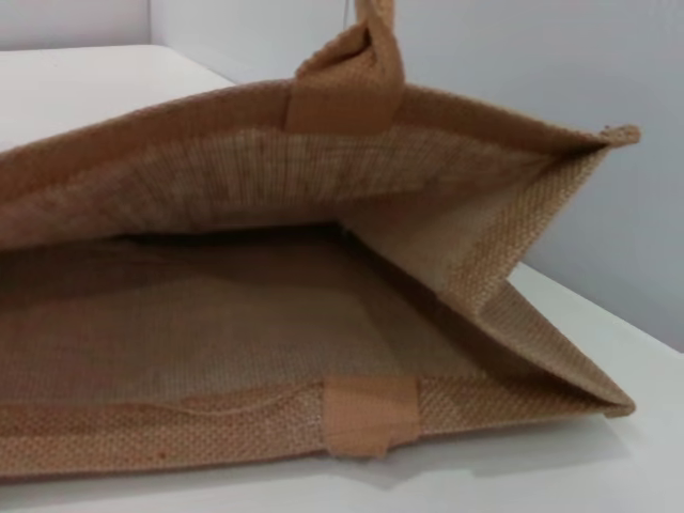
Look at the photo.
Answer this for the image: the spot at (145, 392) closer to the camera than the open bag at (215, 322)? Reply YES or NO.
YES

